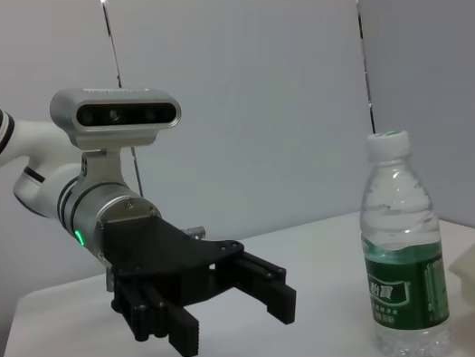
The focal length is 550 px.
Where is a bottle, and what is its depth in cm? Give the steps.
Location: (399, 221)
Edge pixels: (364, 251), (439, 242)
Span in pixels = √((439 − 364)² + (251 − 242)²) = 76 px
Actual span ≈ 5.6 cm
Depth = focal length × actual span ÷ span in pixels = 550 × 5.6 ÷ 76 = 40.5 cm
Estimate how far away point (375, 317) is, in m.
0.446
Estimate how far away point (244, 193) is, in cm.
88.0
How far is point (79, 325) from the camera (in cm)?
62.4
